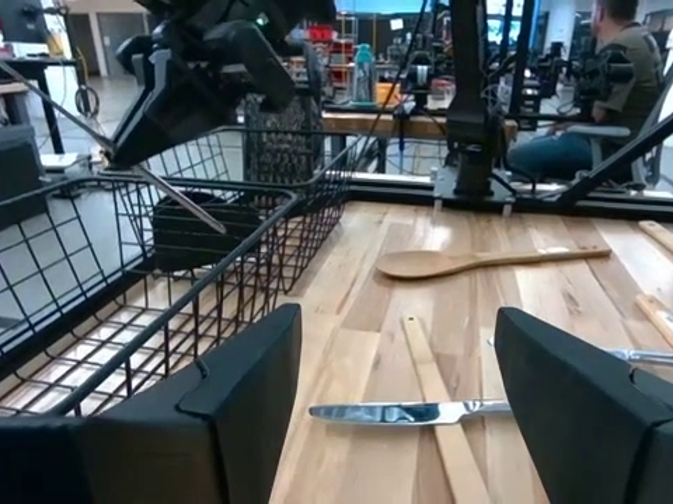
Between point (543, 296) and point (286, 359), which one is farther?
point (543, 296)

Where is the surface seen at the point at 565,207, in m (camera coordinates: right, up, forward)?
(0.366, 0.071, 0.704)

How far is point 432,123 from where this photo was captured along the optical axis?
1.758m

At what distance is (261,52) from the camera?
0.871ft

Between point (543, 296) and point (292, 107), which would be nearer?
point (543, 296)

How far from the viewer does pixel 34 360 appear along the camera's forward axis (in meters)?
0.383

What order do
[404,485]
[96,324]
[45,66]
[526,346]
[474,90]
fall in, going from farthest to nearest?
[45,66], [474,90], [96,324], [404,485], [526,346]

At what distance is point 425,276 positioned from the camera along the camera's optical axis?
508 mm

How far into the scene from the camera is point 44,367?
37.9 cm

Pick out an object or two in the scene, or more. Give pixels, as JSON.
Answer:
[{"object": "seated person", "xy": [640, 81]}]

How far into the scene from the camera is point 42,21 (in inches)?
140.59

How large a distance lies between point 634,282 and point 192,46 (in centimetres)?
50.0

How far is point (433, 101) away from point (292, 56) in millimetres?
1230

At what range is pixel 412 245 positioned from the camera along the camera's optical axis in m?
0.597

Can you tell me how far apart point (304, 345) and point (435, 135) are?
1530mm

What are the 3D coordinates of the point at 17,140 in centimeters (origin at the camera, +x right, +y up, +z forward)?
(-219.8, 76.9, 323.2)

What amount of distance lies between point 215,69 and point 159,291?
274mm

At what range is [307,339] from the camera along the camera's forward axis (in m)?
0.408
